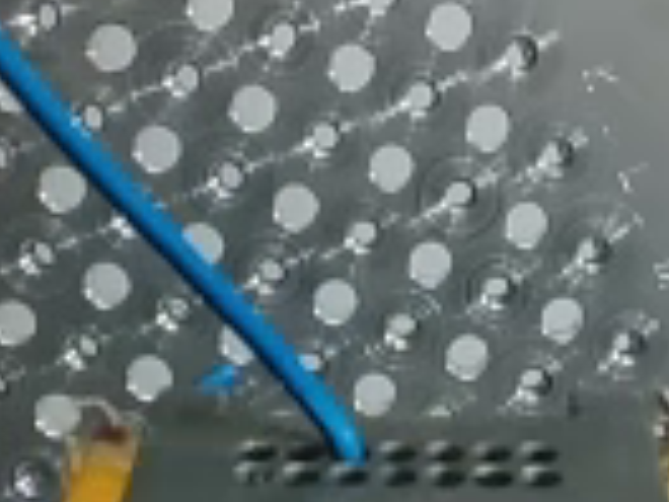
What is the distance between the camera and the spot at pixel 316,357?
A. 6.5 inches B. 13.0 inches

B

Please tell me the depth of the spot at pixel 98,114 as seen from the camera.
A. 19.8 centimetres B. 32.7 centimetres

B

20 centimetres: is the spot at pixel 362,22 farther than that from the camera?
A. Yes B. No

A

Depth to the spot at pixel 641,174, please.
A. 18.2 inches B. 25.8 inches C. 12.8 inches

C

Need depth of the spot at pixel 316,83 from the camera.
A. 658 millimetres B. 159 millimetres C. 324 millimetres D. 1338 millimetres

C

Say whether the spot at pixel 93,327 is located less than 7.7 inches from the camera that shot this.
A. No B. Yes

A

